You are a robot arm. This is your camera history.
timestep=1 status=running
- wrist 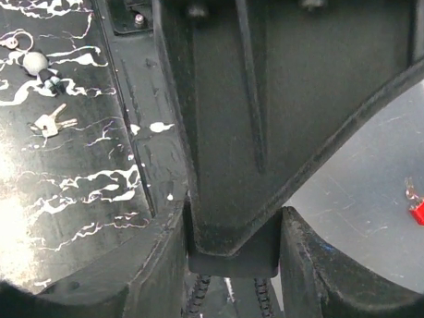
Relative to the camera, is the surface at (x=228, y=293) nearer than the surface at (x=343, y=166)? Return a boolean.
True
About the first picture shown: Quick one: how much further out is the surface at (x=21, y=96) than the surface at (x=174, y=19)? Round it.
Around 38 cm
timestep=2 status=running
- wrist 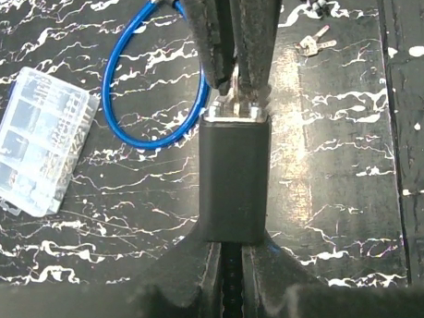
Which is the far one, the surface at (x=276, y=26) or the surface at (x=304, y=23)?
The surface at (x=304, y=23)
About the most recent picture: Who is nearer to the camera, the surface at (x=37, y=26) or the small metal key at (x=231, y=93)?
The small metal key at (x=231, y=93)
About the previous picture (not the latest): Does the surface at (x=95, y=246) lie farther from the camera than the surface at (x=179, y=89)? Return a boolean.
True
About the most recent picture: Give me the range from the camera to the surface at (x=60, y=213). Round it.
Around 64 cm
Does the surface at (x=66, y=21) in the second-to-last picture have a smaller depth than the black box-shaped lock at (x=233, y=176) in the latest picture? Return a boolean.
False
